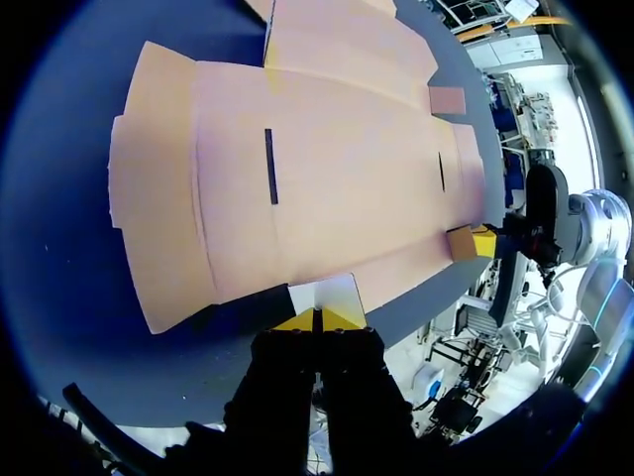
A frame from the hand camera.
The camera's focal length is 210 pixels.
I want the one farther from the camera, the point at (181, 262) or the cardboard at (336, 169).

The cardboard at (336, 169).

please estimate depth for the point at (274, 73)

10.2 cm.

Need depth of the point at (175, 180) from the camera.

8.6 cm.

